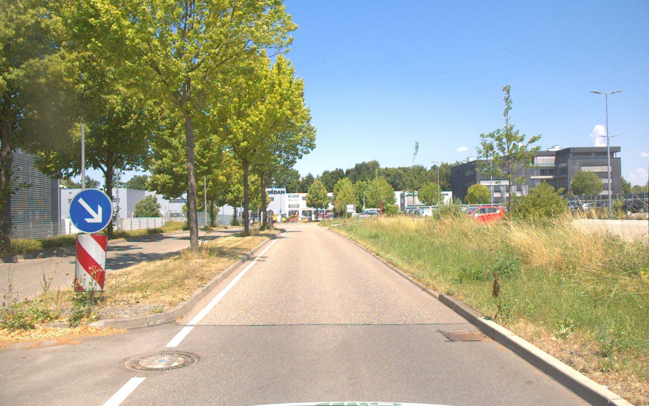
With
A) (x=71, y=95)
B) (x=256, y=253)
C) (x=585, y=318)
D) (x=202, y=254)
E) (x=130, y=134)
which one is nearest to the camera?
(x=585, y=318)

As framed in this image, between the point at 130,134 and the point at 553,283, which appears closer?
the point at 553,283

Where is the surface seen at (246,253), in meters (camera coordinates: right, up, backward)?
(-2.64, -1.62, -17.29)

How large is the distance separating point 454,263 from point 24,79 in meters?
11.9

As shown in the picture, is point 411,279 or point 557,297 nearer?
point 557,297

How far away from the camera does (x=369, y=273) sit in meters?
12.9

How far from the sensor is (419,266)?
12.8 metres

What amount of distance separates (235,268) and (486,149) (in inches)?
323

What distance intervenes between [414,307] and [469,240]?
7.79 meters

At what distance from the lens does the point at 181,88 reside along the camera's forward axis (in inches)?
576

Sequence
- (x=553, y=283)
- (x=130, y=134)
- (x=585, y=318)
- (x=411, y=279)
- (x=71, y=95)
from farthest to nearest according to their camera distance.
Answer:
(x=130, y=134) > (x=71, y=95) > (x=411, y=279) > (x=553, y=283) > (x=585, y=318)

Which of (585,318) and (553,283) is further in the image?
(553,283)

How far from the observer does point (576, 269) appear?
8896 millimetres

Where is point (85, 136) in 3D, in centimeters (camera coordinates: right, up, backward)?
(-1033, 255, -2306)

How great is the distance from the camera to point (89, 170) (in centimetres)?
2740

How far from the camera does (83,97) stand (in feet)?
57.4

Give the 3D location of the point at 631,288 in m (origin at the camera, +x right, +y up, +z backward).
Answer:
(3.86, -1.08, -6.98)

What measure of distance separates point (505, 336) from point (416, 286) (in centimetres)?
451

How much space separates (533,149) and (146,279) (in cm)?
1183

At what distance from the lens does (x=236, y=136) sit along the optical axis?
82.4 feet

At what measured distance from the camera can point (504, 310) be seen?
708cm

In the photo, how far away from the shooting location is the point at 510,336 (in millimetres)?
6029

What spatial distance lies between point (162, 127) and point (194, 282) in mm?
16166
